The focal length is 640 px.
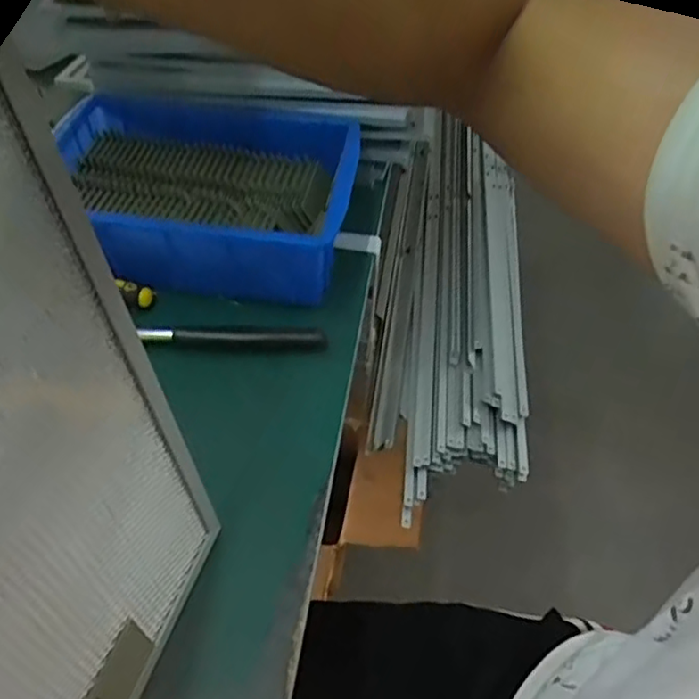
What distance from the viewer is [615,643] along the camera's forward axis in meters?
0.486

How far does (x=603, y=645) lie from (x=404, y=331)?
1.377 ft

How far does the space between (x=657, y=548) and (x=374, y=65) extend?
100.5 cm

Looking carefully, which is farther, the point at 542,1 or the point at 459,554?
the point at 459,554

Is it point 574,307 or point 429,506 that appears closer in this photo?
point 574,307

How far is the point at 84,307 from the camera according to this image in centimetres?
28.7

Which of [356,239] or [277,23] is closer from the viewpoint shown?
[277,23]

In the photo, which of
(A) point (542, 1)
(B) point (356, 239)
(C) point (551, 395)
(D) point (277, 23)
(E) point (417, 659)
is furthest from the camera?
(C) point (551, 395)

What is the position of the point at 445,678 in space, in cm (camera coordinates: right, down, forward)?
(8.1, 27.9, 54.7)

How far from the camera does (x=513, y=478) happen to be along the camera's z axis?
0.675 m

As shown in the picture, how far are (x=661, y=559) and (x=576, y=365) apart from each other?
402 mm

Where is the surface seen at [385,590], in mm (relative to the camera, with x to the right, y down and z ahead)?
(68, 455, 1213)

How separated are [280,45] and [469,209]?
27.41 inches

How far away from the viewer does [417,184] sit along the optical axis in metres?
1.030

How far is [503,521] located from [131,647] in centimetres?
83.4

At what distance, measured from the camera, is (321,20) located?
0.257 m

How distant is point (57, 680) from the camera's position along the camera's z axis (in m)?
0.320

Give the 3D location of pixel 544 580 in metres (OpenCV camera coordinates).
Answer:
(0.344, 0.409, 1.136)

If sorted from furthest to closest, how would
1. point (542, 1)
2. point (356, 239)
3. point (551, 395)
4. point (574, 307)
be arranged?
point (551, 395), point (574, 307), point (356, 239), point (542, 1)

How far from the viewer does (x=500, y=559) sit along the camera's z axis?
44.87 inches

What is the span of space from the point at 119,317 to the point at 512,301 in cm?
60.4

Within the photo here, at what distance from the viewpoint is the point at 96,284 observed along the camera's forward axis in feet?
0.938

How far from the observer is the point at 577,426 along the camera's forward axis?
0.953 meters
